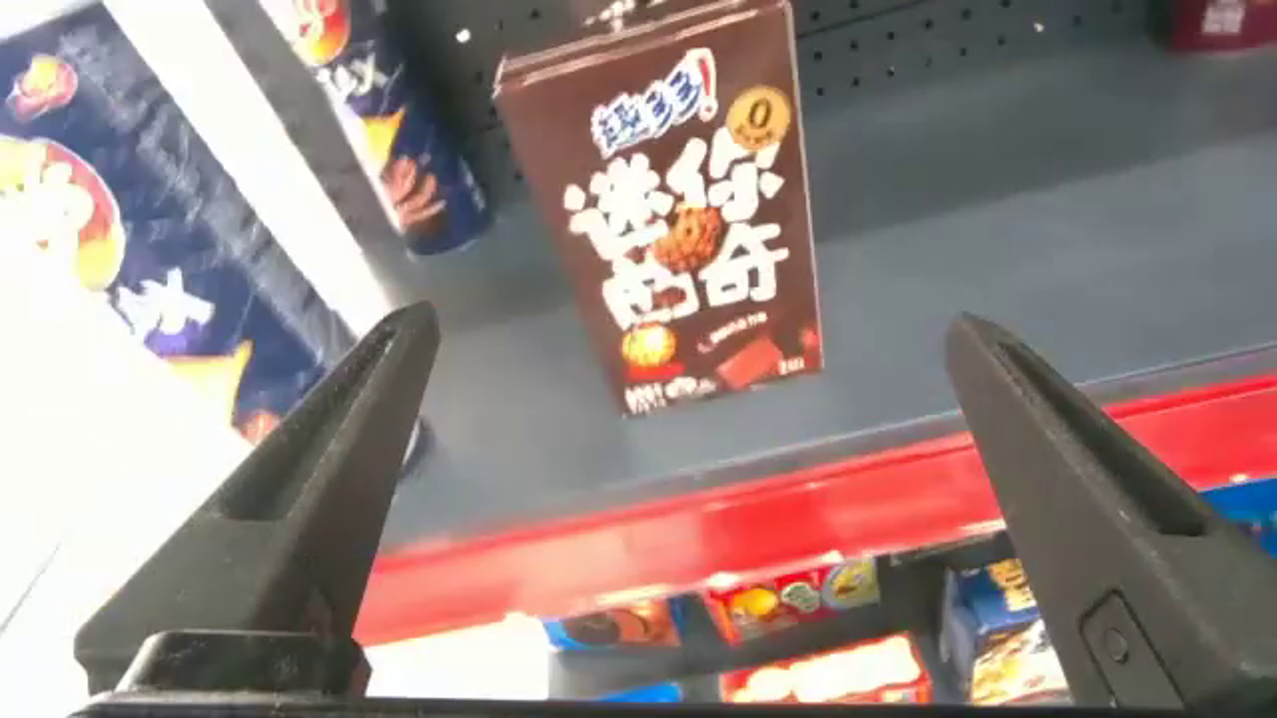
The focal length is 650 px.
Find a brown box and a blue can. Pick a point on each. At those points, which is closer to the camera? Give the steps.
Brown box: pixel (687, 220), depth ≈ 22.8 cm
Blue can: pixel (410, 138), depth ≈ 41.2 cm
Compare the depths: 22.8 < 41.2
Answer: brown box
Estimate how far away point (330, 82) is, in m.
0.390
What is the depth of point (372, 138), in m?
0.409
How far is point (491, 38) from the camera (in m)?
0.433
